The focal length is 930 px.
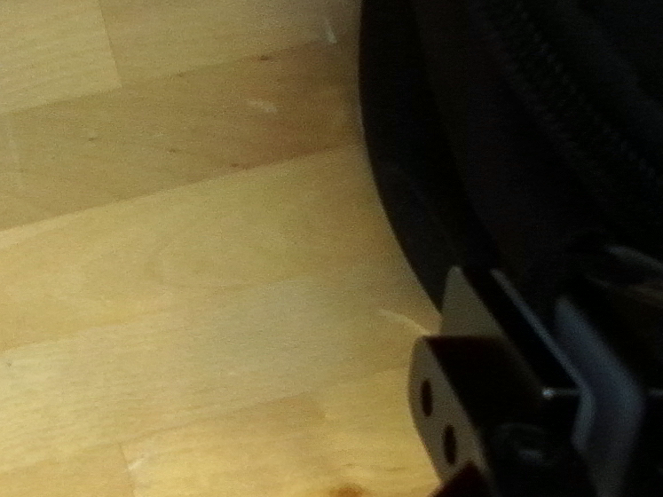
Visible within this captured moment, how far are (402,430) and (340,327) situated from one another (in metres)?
0.03

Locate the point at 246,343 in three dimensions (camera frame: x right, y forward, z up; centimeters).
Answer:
(-2.0, 22.2, -2.3)

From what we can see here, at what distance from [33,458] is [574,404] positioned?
4.99 inches

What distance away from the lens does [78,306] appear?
21.4cm

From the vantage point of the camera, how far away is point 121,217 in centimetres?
22.1

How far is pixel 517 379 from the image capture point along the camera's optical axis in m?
0.14

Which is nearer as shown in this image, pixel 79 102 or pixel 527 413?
pixel 527 413

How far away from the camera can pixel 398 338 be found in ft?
0.76

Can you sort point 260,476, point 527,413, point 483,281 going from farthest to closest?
1. point 260,476
2. point 483,281
3. point 527,413

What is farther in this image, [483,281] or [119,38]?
[119,38]

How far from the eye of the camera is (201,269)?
0.22 m

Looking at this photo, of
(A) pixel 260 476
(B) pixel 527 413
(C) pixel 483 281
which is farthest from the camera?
(A) pixel 260 476

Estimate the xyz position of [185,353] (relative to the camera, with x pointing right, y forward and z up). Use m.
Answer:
(-0.034, 0.218, -0.025)

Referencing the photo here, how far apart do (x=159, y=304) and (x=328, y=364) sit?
4.3cm

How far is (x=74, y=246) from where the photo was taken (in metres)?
0.22

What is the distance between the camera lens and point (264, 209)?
23.0 centimetres

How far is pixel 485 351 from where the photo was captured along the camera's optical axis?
146 millimetres

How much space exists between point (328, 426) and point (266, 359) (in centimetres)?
2.1

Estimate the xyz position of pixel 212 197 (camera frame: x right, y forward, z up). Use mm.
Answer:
(-29, 228, 13)

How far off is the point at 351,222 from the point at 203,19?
0.209ft

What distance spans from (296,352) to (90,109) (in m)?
0.08

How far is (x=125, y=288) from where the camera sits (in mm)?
217
